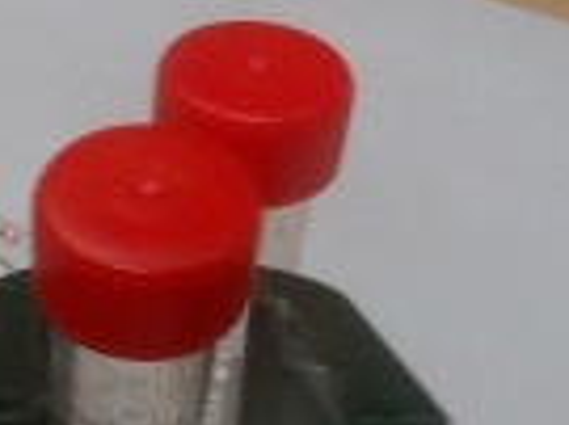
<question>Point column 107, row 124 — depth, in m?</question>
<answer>0.301 meters</answer>
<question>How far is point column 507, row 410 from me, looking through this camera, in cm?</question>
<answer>23.4 centimeters</answer>
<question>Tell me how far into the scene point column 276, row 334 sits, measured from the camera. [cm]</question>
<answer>8.5 centimeters</answer>
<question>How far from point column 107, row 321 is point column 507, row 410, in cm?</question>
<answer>18.2 centimeters</answer>
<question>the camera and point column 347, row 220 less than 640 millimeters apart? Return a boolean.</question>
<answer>True</answer>
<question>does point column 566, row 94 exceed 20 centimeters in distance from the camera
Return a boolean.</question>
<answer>True</answer>
